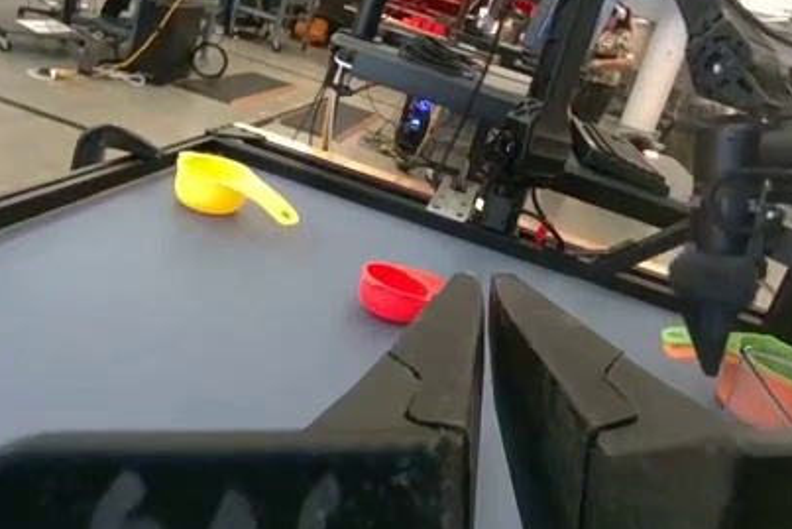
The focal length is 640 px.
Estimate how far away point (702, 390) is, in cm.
57.9
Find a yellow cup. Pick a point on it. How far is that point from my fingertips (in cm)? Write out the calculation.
Where the fingertips would meet: at (487, 300), depth ≈ 11.0 cm
Yellow cup: at (219, 183), depth ≈ 60.8 cm
Ahead = object depth - fingertip depth = 60.8 - 11.0 = 49.8 cm
Right of the fingertips ≈ -21.0 cm
Down from the fingertips ≈ -2.4 cm
Straight-line distance = √(ahead² + right² + down²) = √(49.8² + (-21.0)² + (-2.4)²) = 54.1 cm
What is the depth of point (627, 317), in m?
0.689
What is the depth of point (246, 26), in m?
5.472
